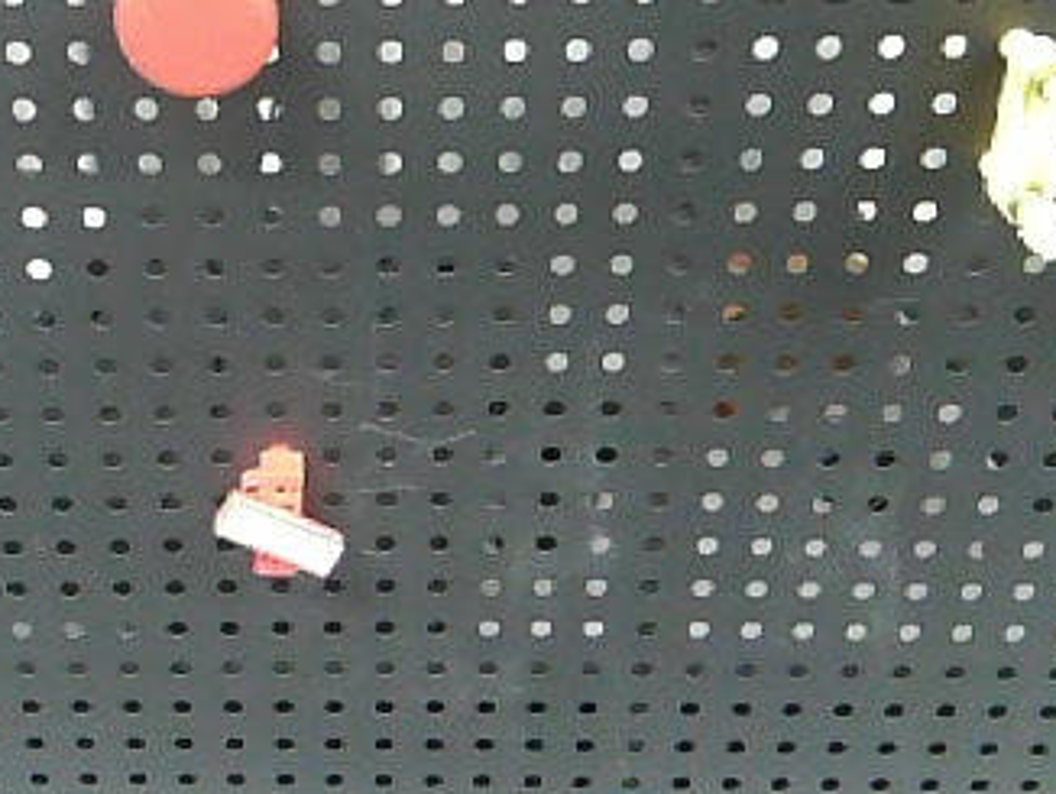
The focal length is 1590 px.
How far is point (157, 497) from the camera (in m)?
0.464
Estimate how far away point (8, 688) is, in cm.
50.0
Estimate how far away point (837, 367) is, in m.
0.446
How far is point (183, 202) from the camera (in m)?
0.424
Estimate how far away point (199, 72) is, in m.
0.383
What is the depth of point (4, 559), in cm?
47.4
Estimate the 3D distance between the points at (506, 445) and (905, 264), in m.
0.121
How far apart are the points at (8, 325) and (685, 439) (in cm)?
19.4
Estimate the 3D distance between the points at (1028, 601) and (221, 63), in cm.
29.6
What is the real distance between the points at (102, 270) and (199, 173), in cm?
4.0
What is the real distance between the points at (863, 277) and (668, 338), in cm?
5.5
